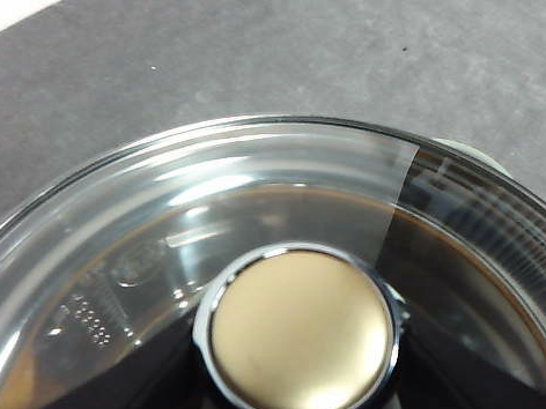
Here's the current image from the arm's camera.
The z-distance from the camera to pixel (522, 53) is 48.3 centimeters.
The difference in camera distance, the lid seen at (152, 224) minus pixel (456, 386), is 11.1 centimeters.
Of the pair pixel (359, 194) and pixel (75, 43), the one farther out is pixel (75, 43).
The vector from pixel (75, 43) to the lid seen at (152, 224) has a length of 36.4 centimeters.
